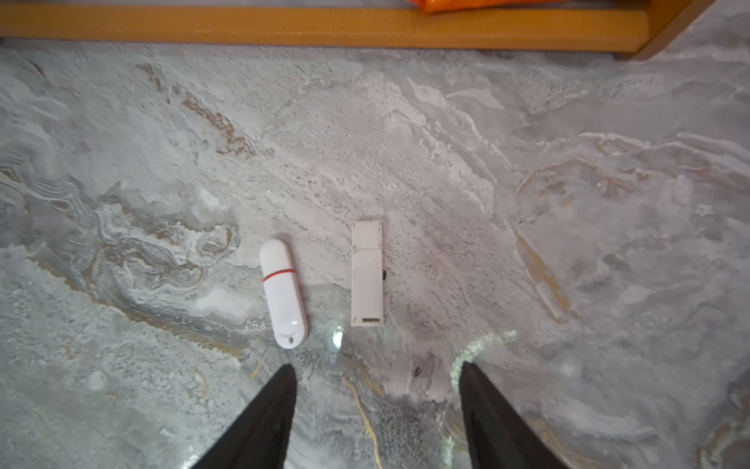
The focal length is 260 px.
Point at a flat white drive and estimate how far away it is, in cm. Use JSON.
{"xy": [366, 272], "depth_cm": 14.9}
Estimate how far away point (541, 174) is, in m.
0.163
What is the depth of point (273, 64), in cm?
19.3
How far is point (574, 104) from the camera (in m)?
0.171
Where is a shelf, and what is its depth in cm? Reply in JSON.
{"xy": [324, 26], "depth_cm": 16.8}
